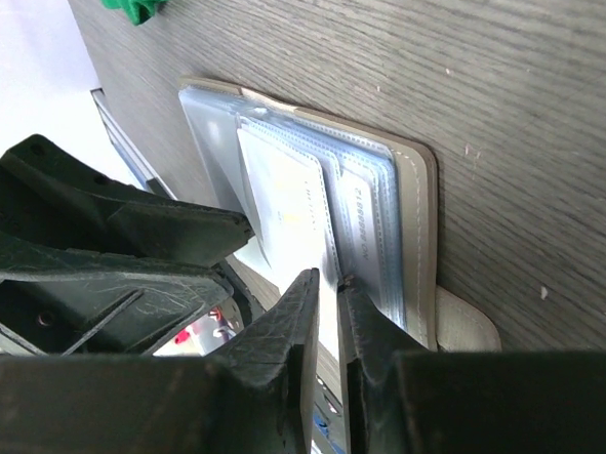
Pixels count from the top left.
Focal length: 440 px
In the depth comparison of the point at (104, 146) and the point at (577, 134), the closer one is the point at (577, 134).
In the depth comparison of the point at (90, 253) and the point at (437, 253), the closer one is the point at (437, 253).
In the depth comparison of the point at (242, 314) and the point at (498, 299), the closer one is the point at (498, 299).
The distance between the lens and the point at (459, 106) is 0.089 meters.
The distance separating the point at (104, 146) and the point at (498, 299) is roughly 0.634 meters.
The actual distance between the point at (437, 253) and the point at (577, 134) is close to 0.053 meters.
